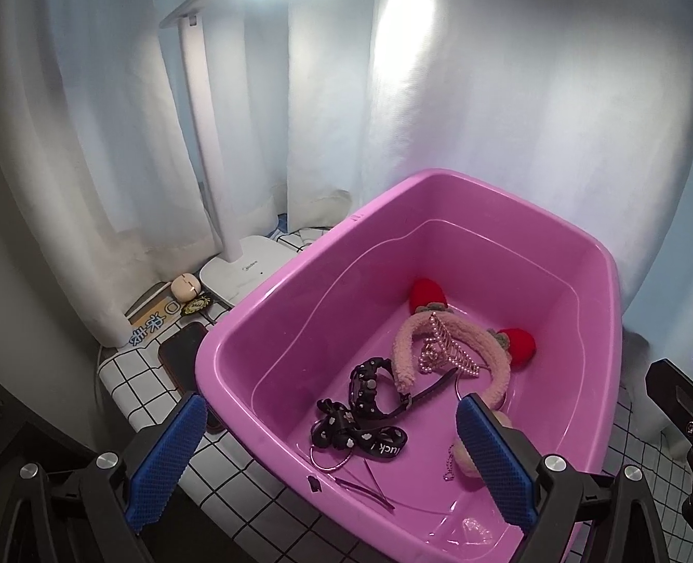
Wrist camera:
Prompt: What is the depth value of the spot at (476, 487) (inches)?
Response: 10 inches

Prompt: What is the depth value of the pink tub at (249, 322) (inches)? Write "can't see it" for anything that's not in the picture.
Response: 8 inches

Prompt: depth of the fuzzy headband
Give it in inches. Write "can't see it" for anything that's not in the picture.
Response: 13 inches

Prompt: In this picture, how far from the camera is the spot at (456, 485) (inches)?
Response: 11 inches

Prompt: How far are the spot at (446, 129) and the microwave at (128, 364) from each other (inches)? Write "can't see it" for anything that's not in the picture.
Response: can't see it

